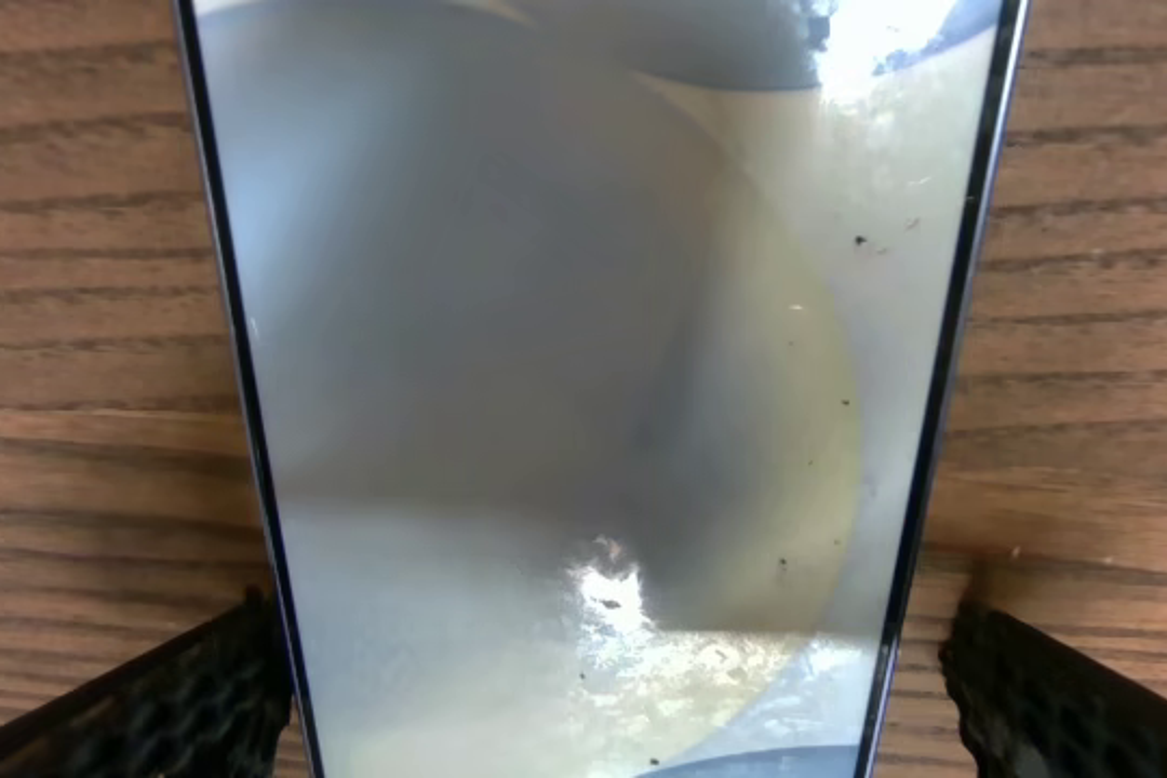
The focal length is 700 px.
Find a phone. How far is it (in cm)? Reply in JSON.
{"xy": [599, 217], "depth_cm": 6.9}
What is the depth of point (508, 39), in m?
0.06
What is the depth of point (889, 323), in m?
0.07
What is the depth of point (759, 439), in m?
0.08
